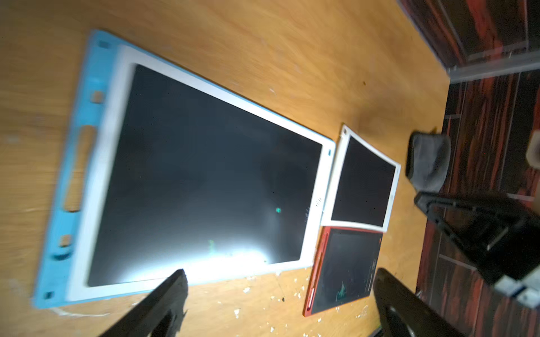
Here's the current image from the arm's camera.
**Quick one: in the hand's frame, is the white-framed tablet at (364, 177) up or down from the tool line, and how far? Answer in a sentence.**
For the arm to point straight at the white-framed tablet at (364, 177), its up/down shift in the gripper frame is 9.4 centimetres down.

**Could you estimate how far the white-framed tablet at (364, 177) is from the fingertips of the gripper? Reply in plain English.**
Straight-line range from the fingertips to the white-framed tablet at (364, 177): 33.4 centimetres.

